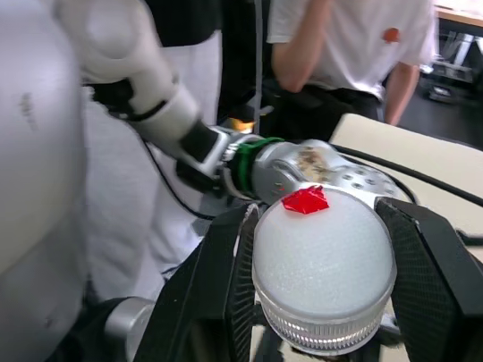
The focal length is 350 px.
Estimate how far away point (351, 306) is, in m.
0.081
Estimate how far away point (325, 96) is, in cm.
104.6
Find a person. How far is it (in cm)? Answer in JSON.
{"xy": [351, 21], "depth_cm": 91.0}
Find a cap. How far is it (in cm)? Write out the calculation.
Pixel: (323, 266)
Endpoints: (304, 188), (343, 353)
Size in pixels = √((343 − 304)² + (353 − 188)²) = 170 px
True size ≈ 4.5 cm
Depth = focal length × true size ÷ size in pixels = 350 × 4.5 ÷ 170 = 9.3 cm
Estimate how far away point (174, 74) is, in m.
0.300
